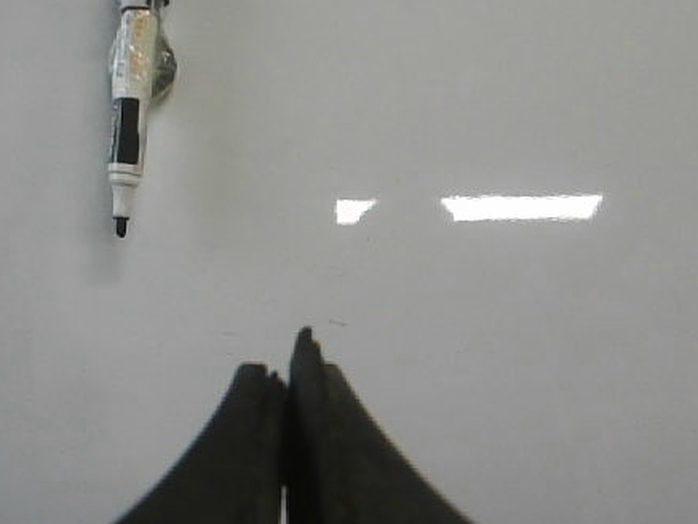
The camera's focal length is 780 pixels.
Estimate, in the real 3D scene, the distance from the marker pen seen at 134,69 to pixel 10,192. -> roughly 8.1 cm
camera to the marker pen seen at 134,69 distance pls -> Estimated at 32.4 cm.
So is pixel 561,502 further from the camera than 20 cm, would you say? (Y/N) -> Y
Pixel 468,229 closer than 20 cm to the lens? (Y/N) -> N
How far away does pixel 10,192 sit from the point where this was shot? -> It's roughly 34.2 cm from the lens.
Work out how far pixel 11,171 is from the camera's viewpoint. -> Close to 34.2 cm.
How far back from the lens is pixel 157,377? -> Estimated at 34.7 cm.
